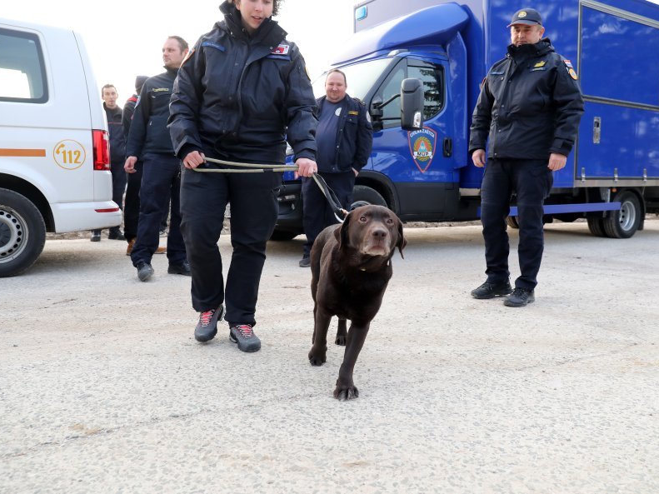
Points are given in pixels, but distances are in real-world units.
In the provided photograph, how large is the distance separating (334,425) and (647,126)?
26.5 feet

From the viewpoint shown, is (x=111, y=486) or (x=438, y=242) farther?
(x=438, y=242)

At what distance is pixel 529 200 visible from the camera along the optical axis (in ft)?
14.0

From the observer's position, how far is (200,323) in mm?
3141

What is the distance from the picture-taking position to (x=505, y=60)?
14.6 feet

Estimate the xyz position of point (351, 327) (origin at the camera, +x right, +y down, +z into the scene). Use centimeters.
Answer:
(10, 36, 250)

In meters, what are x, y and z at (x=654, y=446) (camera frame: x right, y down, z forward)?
(1.13, 0.69, 1.91)

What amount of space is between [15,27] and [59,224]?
5.57ft

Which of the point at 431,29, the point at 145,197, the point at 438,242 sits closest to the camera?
the point at 145,197

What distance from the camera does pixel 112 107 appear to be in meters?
8.05

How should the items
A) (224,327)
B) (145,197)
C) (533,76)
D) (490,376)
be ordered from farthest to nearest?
(145,197) > (533,76) > (224,327) > (490,376)

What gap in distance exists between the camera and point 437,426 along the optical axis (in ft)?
6.86

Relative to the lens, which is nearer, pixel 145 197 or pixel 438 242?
pixel 145 197

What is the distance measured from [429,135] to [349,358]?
4615 millimetres

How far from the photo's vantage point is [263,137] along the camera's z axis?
305 cm

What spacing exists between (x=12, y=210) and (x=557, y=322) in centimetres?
447

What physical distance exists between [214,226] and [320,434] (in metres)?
1.43

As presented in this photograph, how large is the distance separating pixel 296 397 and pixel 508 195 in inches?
112

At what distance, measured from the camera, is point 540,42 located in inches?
168

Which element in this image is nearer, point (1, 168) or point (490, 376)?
point (490, 376)

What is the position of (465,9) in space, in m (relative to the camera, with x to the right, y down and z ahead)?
(1.62, -2.84, 6.66)

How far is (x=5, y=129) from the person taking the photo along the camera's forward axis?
4782mm

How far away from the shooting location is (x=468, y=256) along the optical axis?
6.71 meters
